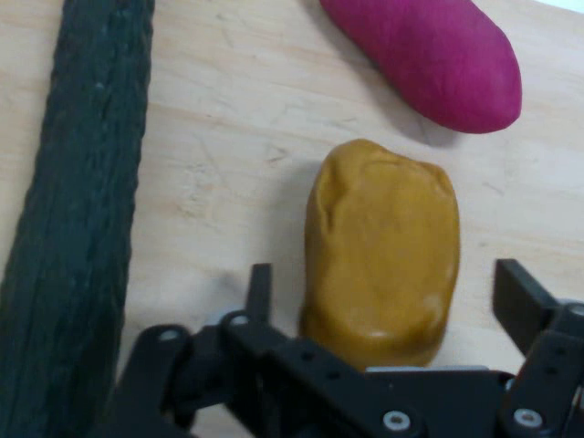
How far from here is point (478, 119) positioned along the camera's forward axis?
0.237 m

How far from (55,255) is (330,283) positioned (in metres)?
0.089

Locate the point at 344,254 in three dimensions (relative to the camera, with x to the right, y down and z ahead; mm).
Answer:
(18, 13, 195)

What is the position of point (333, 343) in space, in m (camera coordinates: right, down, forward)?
(0.014, 0.042, 0.186)

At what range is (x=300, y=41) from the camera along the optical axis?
266 mm

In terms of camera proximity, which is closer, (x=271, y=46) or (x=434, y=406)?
(x=434, y=406)

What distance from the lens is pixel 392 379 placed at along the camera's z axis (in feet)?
0.381

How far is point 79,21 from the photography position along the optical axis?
0.205m

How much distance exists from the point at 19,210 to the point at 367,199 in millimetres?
129

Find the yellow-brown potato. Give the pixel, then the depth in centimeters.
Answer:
[383, 251], 19.8 centimeters

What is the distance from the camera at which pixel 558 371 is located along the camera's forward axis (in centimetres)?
10.6

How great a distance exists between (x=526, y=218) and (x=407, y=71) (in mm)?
85

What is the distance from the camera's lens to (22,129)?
22.0 centimetres

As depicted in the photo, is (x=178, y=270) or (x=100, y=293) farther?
(x=178, y=270)

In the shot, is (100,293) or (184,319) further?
(184,319)

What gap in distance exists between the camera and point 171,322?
0.200 meters

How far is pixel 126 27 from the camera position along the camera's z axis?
0.674 feet

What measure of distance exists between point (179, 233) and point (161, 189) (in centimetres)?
2.0
